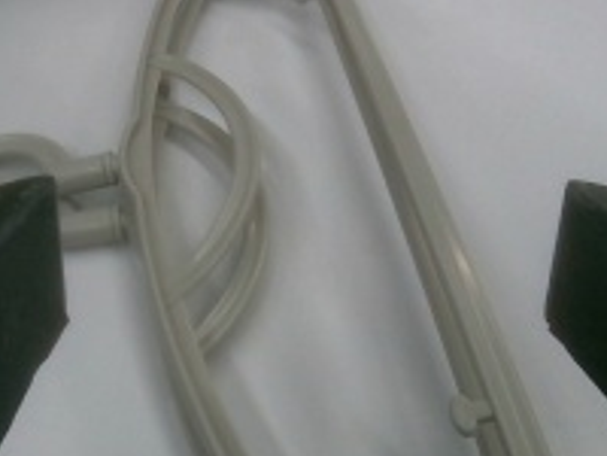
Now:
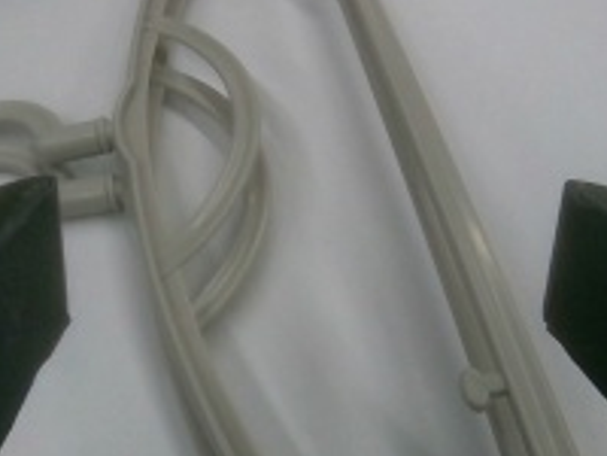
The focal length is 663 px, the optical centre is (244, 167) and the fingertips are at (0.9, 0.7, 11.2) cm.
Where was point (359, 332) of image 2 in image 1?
[354, 360]
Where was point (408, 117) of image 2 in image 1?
[400, 153]
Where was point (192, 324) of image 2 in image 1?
[195, 350]
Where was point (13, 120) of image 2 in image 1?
[22, 152]
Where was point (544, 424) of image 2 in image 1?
[528, 448]
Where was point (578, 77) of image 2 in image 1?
[563, 110]
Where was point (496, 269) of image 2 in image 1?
[482, 299]
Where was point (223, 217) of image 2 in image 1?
[224, 249]
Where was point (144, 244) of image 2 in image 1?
[148, 273]
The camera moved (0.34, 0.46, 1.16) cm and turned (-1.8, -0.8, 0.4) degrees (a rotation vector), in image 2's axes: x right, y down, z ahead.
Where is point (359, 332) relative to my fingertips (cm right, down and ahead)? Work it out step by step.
In image 1: (354, 360)
Lens distortion: small
Without the rotation = (354, 360) rotated by (1.8, 0.8, -0.4) degrees = (364, 337)
Parallax in x = 364 - 359 = 5 px, too small to triangulate
Estimated depth ≈ 20.6 cm
Right of the camera = (x - centre x) · depth / focal length = (359 - 244) · 20.6 / 663 = 3.6 cm
Down from the camera = (y - centre y) · depth / focal length = (332 - 167) · 20.6 / 663 = 5.1 cm
Offset = (right, down, depth) - fingertips = (3.6, 5.1, 20.6) - (0.9, 0.7, 11.2) = (2.7, 4.4, 9.4) cm
Between the fingers? no
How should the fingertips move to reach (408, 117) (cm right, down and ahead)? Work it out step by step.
In image 1: (400, 153)
Lens distortion: small, but the parallax is too slight for a reliable depth
Estimated depth ≈ 22.3 cm
Right of the camera = (x - centre x) · depth / focal length = (408 - 244) · 22.3 / 663 = 5.5 cm
Down from the camera = (y - centre y) · depth / focal length = (117 - 167) · 22.3 / 663 = -1.7 cm
Offset = (right, down, depth) - fingertips = (5.5, -1.7, 22.3) - (0.9, 0.7, 11.2) = (4.6, -2.4, 11.1) cm
Between the fingers? no
